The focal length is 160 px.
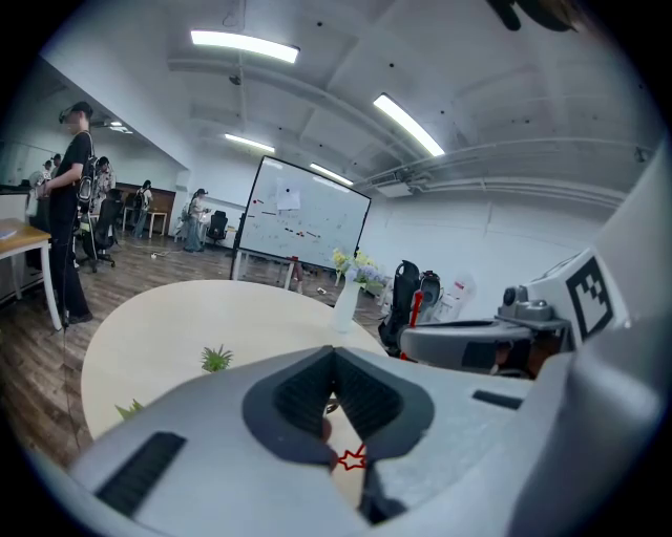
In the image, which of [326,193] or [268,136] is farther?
[268,136]

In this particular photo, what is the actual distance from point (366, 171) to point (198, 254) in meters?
4.594

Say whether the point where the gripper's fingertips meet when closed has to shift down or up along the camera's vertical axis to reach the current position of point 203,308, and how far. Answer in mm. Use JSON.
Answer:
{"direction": "down", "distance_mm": 98}

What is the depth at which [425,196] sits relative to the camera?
309.0 centimetres

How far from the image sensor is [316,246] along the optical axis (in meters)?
1.545

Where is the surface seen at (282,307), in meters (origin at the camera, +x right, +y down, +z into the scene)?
(-0.244, 0.190, 0.718)

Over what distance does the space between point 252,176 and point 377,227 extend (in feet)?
11.924

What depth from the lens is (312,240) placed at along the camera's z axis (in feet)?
4.965

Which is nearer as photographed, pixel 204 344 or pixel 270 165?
pixel 204 344

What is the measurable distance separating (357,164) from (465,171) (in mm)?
2521

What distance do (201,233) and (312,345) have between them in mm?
4438

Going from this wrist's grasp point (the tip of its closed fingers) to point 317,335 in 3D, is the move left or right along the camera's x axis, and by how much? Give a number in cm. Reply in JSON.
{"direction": "left", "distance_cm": 7.4}

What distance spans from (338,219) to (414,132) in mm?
1523

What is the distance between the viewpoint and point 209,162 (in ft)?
9.712

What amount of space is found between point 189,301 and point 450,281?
3180mm

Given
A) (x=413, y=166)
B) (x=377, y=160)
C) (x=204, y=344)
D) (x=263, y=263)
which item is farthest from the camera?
(x=263, y=263)

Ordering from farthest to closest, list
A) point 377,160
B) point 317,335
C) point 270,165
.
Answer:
1. point 377,160
2. point 270,165
3. point 317,335

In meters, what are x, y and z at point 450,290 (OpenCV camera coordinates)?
(1.905, 0.362, 2.237)

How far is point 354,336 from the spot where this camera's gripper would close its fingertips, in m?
0.611

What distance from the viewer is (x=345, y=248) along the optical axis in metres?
1.653

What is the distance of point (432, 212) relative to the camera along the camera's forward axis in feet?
9.561

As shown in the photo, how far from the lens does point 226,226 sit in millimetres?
3646

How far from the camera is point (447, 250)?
8.261 ft

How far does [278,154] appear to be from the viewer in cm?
344.0

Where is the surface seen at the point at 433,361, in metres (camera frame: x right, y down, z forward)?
(0.074, 0.070, 0.097)

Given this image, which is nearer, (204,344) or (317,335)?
(204,344)

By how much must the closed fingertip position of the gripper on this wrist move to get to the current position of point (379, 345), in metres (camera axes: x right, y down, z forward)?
(0.189, 0.288, 0.529)
